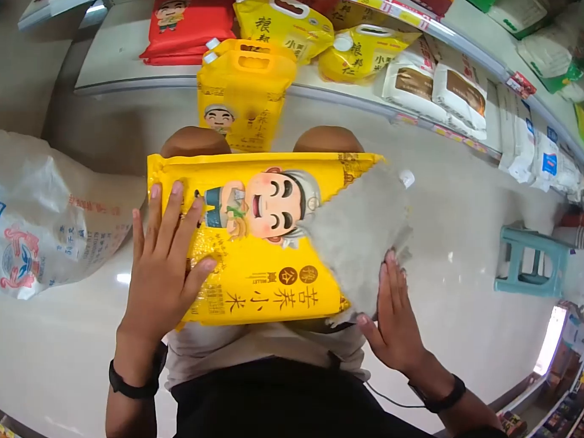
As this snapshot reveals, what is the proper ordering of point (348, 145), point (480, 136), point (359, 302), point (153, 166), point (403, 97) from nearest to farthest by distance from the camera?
point (153, 166)
point (359, 302)
point (348, 145)
point (403, 97)
point (480, 136)

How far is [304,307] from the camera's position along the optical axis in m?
0.341

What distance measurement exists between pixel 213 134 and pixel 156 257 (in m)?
0.187

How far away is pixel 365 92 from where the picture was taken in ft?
2.556

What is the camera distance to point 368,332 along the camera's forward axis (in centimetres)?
33.8

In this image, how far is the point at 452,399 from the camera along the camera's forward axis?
276 millimetres

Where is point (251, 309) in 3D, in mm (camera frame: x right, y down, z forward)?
(-55, 120, 331)

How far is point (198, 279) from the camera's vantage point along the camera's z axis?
0.977 ft

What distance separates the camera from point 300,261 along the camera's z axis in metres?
0.331

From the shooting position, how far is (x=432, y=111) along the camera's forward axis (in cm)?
75.1

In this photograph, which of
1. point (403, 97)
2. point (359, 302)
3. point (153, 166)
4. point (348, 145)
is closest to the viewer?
point (153, 166)

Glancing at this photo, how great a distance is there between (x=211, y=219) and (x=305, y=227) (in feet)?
0.376

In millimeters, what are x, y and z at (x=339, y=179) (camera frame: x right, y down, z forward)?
(59, -50, 324)

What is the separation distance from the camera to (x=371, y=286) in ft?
1.141

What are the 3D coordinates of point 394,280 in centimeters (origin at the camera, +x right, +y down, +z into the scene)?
(15.3, 9.1, 36.0)

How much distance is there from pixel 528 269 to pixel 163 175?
204.3cm

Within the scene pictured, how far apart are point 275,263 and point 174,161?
7.21 inches

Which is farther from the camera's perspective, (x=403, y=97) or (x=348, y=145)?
(x=403, y=97)

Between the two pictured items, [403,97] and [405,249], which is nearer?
[405,249]

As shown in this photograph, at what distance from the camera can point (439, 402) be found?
288 millimetres

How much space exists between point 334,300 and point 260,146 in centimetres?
60.4

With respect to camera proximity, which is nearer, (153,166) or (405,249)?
(153,166)

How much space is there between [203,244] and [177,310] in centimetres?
8.8
